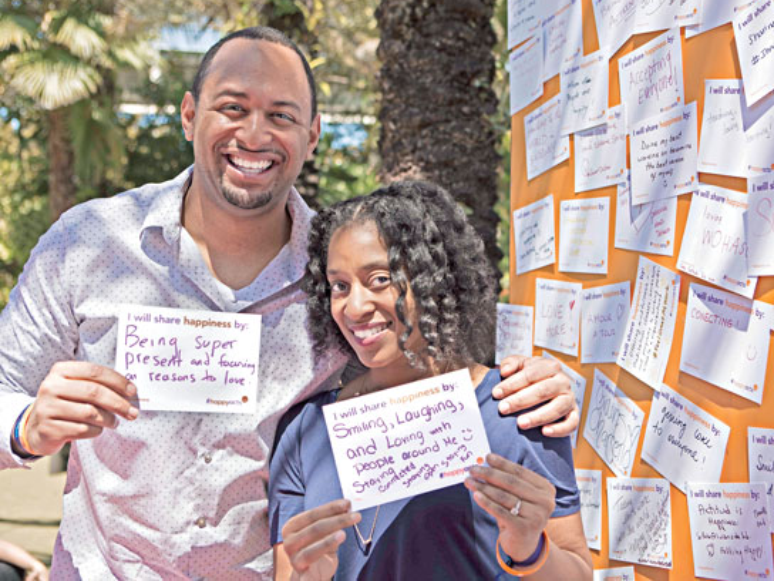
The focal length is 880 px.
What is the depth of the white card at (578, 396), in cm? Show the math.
Opposite edges: (545, 350), (577, 446)
True span: about 28.7 cm
Apparent span = sqrt((577 - 545)^2 + (446 - 350)^2) = 101 px
Distance from the camera = focal length * true span / apparent span = 880 * 28.7 / 101 = 250.1 cm
